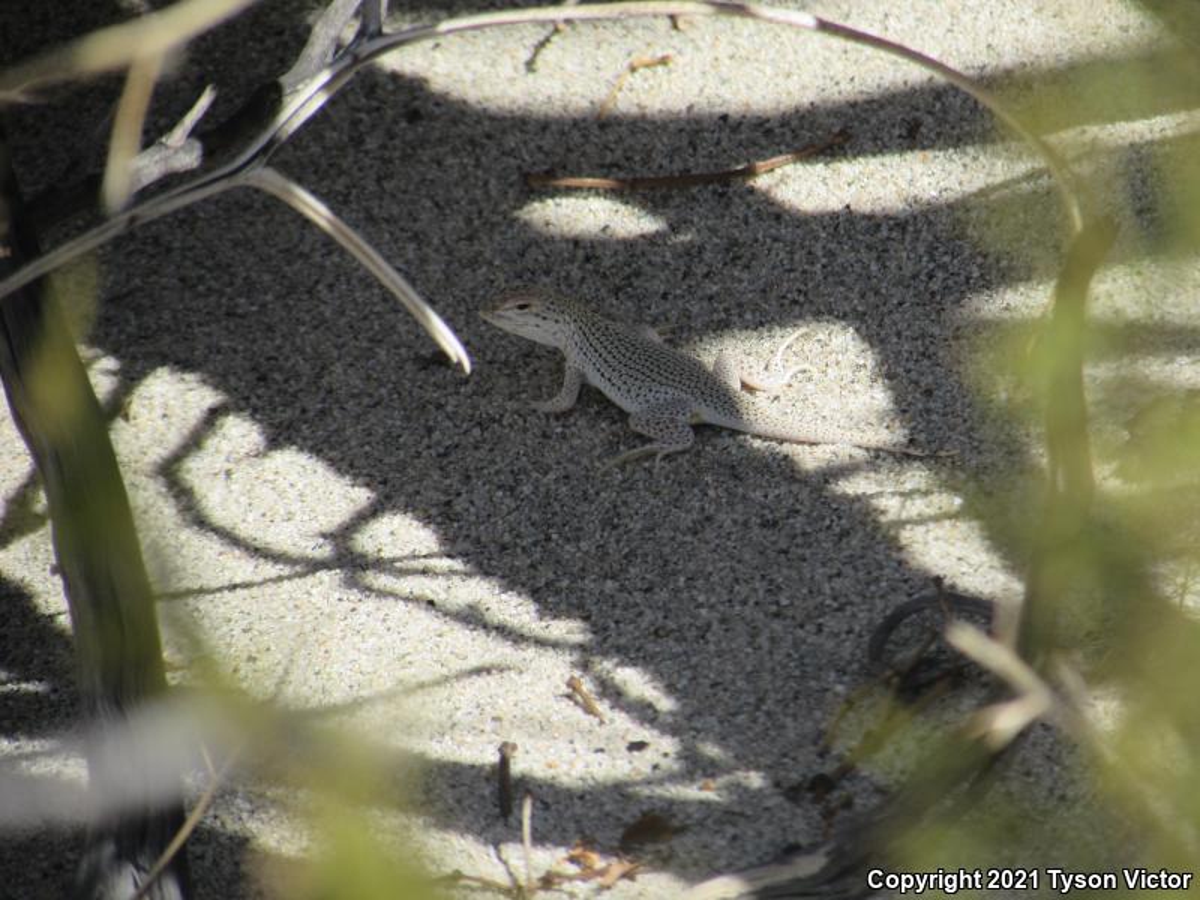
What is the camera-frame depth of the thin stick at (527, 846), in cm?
520.1
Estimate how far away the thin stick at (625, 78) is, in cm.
540.1
